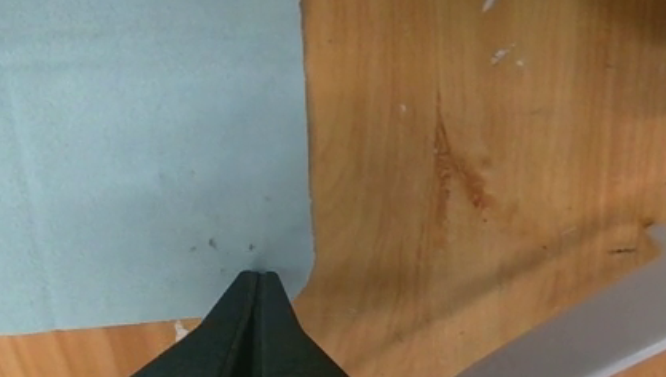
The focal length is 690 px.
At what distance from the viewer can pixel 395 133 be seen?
0.456ft

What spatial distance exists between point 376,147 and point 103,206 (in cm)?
5.6

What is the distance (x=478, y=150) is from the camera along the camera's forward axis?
0.472 feet

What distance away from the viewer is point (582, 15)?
133 mm

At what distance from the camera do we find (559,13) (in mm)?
132

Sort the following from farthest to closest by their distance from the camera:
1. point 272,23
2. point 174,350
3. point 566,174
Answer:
point 566,174
point 272,23
point 174,350

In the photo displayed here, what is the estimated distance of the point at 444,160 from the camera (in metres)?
0.144

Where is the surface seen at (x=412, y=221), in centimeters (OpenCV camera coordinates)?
(1.7, 0.7, 15.0)

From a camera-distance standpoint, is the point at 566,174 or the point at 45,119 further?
the point at 566,174

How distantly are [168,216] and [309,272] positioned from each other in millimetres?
33

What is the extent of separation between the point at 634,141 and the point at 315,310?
7.8cm

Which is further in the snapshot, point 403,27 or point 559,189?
point 559,189

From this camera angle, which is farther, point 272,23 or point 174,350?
point 272,23

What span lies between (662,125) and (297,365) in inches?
3.89

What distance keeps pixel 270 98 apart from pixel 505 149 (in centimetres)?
5.0

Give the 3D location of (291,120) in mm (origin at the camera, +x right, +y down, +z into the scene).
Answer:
(-8, -13, 134)

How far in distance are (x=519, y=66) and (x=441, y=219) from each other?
36mm

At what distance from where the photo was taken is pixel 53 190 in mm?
133

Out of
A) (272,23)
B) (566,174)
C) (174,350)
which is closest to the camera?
(174,350)

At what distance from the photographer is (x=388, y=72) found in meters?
0.133

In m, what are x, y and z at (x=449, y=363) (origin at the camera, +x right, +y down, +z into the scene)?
(0.028, 0.043, 0.171)

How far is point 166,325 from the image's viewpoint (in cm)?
15.3

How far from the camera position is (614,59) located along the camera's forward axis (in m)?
0.139
